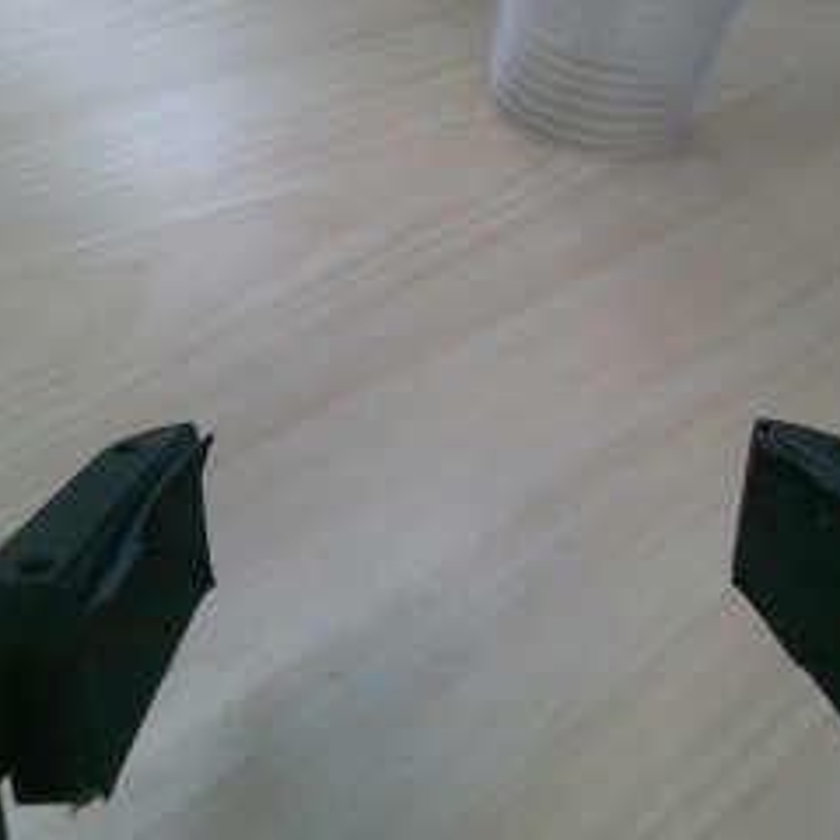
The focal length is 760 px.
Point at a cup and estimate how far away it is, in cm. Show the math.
Pixel: (596, 68)
Endpoints: (488, 78), (701, 78)
Size in the image = 701 − 488 = 213 px
Actual size ≈ 6.5 cm
Distance = focal length × actual size ÷ size in the image = 760 × 6.5 ÷ 213 = 23.2 cm
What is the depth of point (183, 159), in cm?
22.0
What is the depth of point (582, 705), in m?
0.14
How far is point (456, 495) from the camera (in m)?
0.16
